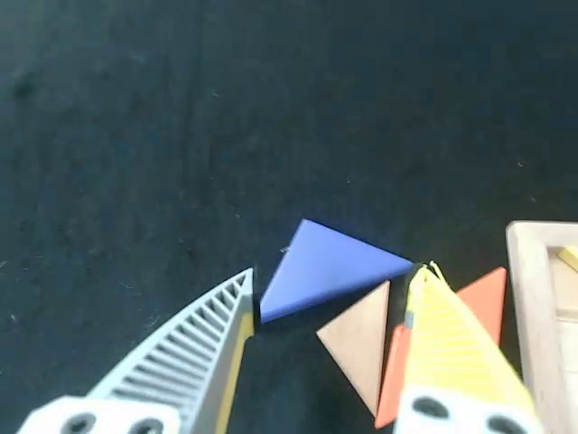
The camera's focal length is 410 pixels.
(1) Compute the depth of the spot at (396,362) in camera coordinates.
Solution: ~14.5cm.
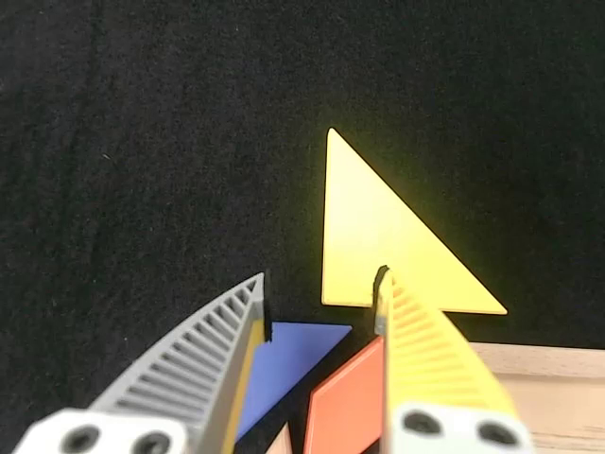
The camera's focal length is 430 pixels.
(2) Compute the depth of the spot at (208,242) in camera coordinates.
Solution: ~17.1cm.
